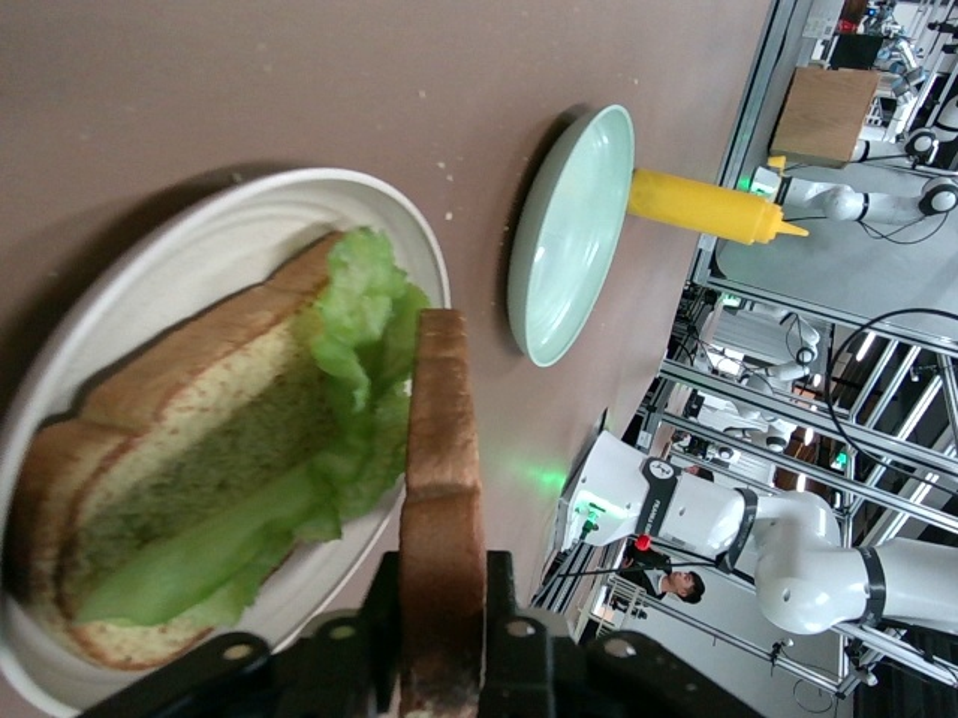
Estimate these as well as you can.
- end effector approach distance the plate at (226, 195): 0.005 m.
- closer object to fingertips the lettuce at (351, 388) vs the held slice at (445, 448): The held slice.
- fingertip centering move for the plate at (226, 195): Left by 0.061 m / up by 0.110 m.
